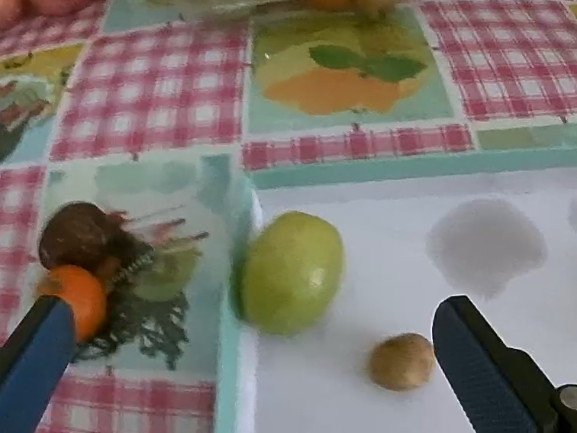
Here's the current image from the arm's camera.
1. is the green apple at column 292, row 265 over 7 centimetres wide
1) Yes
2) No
2)
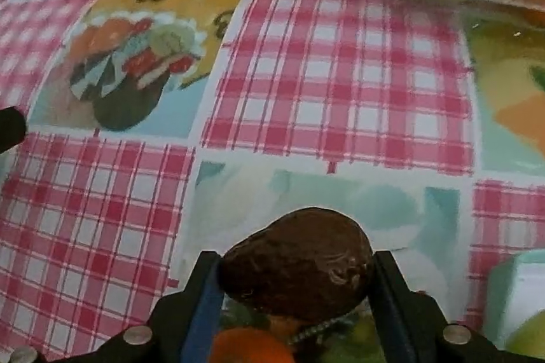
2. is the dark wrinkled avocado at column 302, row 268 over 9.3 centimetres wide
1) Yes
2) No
2)
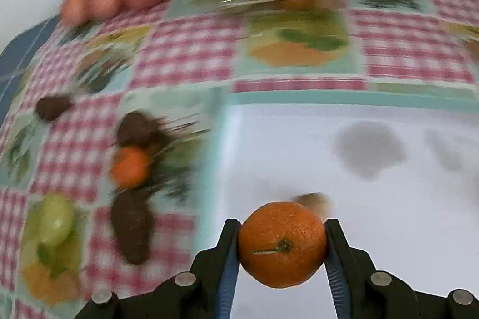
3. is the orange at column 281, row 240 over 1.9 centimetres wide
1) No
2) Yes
2)
